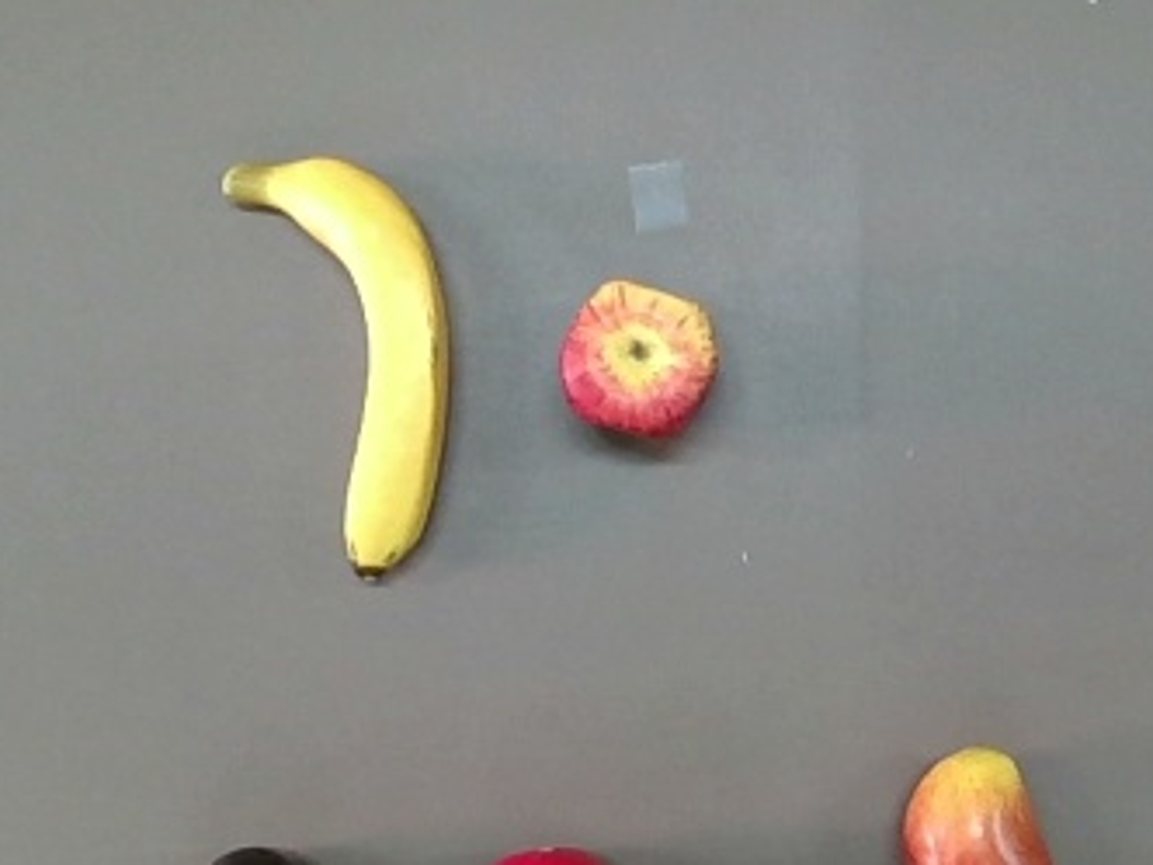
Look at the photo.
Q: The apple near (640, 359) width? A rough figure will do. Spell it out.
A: Six centimetres
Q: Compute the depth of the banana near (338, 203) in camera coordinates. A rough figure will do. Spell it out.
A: Fifty-eight centimetres
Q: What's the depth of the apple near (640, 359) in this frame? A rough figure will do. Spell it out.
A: Fifty-five centimetres
